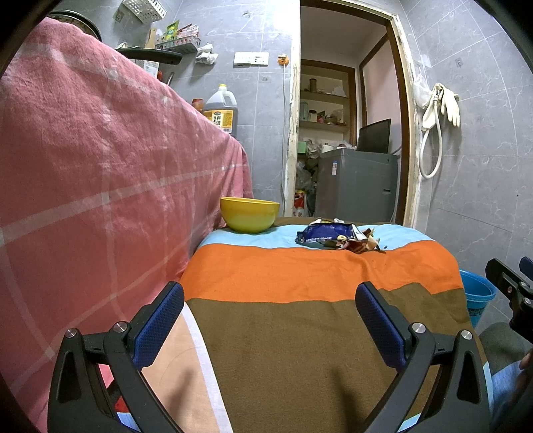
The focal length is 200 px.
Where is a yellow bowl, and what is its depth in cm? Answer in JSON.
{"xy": [245, 215], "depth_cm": 41.4}
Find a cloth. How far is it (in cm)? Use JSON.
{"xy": [115, 176], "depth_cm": 13.5}
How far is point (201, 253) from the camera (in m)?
0.315
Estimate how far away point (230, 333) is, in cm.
16.3
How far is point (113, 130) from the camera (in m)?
0.119
